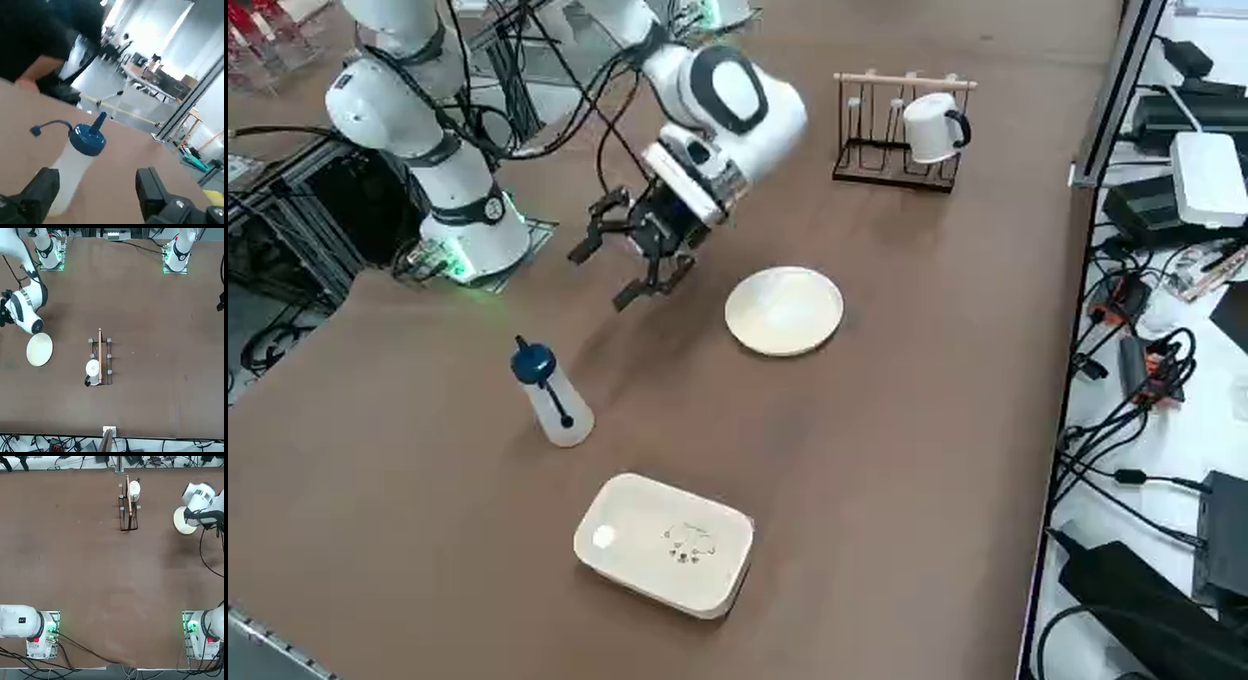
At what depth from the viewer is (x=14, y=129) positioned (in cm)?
41.5

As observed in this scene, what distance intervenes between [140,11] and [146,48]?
1180 mm

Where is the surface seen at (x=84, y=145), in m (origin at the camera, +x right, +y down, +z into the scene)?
(-0.036, 0.045, 0.240)

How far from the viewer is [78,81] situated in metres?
3.241

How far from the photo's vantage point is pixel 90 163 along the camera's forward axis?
10.54 inches

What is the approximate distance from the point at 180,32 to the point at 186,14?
0.573 meters

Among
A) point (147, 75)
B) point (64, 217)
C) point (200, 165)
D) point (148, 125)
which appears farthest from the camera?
point (148, 125)

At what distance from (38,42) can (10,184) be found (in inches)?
26.16

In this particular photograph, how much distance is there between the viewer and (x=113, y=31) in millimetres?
6054

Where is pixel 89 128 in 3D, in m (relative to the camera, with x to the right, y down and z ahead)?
(-0.033, 0.024, 0.267)

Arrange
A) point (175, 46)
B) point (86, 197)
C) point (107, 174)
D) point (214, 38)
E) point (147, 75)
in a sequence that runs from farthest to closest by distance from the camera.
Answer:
1. point (175, 46)
2. point (214, 38)
3. point (147, 75)
4. point (107, 174)
5. point (86, 197)

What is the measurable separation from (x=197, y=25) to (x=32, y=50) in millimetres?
5173

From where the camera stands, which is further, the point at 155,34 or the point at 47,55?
the point at 155,34

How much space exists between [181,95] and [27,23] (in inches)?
100.85

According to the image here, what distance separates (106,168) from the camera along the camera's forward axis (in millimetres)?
478

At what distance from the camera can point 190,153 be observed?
312.4cm

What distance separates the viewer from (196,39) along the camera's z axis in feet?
15.286

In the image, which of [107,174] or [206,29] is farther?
[206,29]

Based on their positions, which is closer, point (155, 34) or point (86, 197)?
point (86, 197)

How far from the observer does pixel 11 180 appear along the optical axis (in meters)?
0.309

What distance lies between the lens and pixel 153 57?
4804mm

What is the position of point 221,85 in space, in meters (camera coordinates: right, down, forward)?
(2.103, -0.504, 3.457)

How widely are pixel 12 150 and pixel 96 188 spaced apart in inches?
7.69
